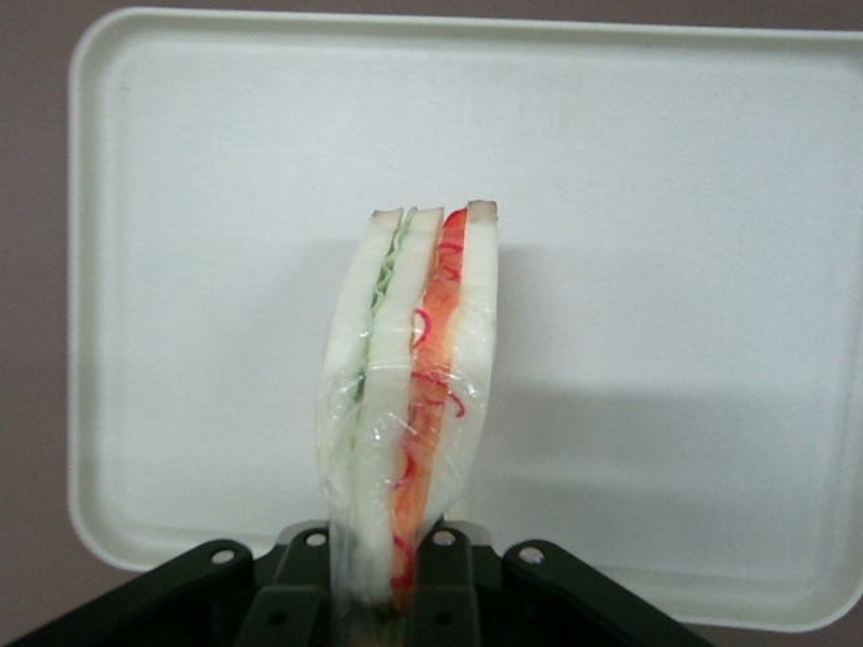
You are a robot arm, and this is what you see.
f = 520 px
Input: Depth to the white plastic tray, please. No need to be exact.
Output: 24 centimeters
